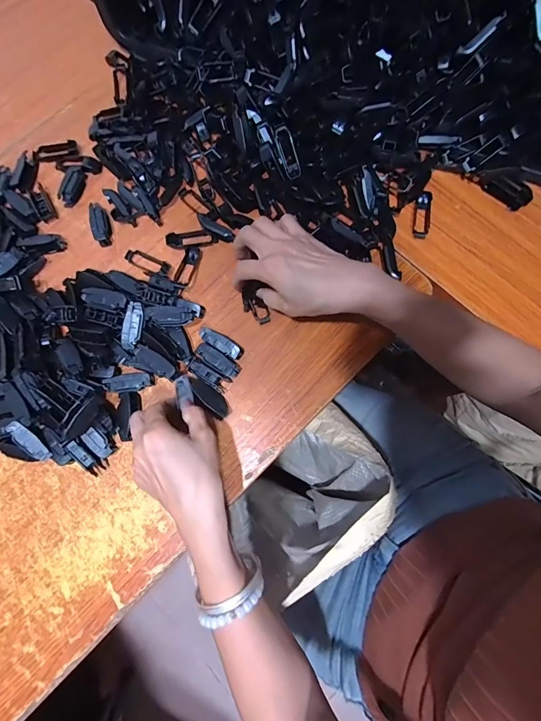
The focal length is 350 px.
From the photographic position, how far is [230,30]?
39.9 cm

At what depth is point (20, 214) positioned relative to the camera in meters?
0.401

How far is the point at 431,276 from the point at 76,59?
0.532m

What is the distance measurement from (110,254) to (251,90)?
9.52 inches

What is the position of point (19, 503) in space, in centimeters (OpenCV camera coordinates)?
(-25.2, 14.3, 35.0)

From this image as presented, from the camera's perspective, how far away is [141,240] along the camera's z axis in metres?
0.409

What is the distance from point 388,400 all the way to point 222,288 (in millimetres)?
276

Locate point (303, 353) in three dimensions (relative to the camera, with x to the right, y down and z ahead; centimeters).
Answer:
(3.5, -0.7, 37.5)

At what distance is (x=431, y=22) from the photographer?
377 mm

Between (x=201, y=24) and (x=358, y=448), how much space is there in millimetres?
514

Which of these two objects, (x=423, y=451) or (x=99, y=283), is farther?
(x=423, y=451)

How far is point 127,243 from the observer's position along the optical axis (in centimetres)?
40.9

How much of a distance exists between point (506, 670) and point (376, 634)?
11.4cm

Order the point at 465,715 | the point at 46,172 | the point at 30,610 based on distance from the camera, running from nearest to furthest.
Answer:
the point at 465,715, the point at 30,610, the point at 46,172

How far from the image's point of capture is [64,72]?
45.4 cm

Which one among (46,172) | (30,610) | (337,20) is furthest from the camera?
(46,172)

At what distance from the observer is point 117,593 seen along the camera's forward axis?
33.0 cm

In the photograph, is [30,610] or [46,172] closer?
[30,610]

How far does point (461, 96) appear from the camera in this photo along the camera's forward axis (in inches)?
15.17

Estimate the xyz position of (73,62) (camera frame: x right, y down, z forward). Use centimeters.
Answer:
(-25.7, -38.9, 45.5)

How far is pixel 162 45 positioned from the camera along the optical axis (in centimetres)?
43.9

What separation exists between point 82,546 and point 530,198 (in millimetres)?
606
